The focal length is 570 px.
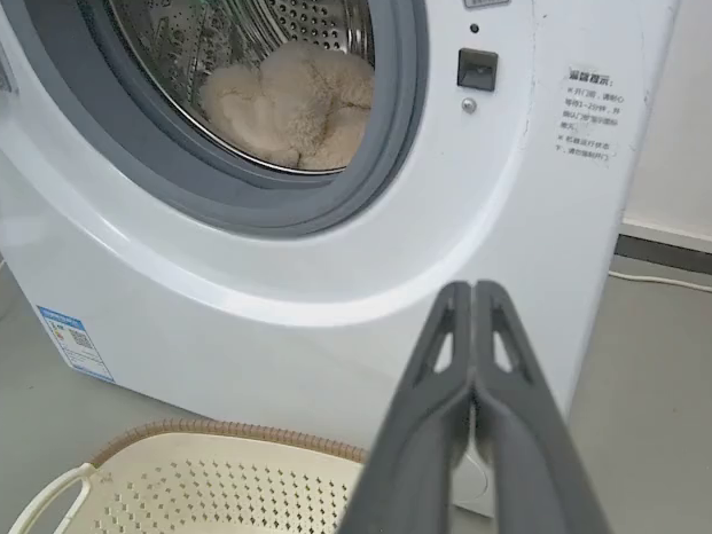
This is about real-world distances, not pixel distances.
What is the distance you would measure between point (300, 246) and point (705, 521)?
0.524m

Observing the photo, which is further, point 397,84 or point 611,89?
point 397,84

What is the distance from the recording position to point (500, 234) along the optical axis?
1.130 ft

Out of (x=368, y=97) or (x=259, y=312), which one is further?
(x=368, y=97)

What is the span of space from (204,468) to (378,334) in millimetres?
236

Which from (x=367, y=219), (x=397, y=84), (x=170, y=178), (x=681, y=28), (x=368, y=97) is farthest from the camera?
(x=681, y=28)

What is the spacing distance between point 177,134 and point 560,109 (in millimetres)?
378

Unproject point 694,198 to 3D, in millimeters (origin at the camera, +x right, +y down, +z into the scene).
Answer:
(513, -106, 783)

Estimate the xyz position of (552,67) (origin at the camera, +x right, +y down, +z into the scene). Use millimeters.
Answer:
(98, -102, 271)

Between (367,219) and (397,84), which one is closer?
(397,84)

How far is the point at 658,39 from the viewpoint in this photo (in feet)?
0.790

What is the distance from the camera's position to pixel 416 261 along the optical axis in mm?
415

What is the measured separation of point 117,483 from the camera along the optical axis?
1.769ft

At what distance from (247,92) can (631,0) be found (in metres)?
0.444

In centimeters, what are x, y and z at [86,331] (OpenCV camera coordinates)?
(-29.9, 7.2, 68.9)

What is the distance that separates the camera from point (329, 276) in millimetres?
472

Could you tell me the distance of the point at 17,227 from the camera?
2.009 ft

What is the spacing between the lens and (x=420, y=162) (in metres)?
0.367

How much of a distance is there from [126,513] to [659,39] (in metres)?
0.575

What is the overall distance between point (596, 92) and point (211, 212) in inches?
13.07

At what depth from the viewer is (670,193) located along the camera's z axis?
2.617 ft

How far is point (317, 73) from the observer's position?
1.944 ft

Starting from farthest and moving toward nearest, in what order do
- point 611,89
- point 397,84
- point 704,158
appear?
point 704,158, point 397,84, point 611,89
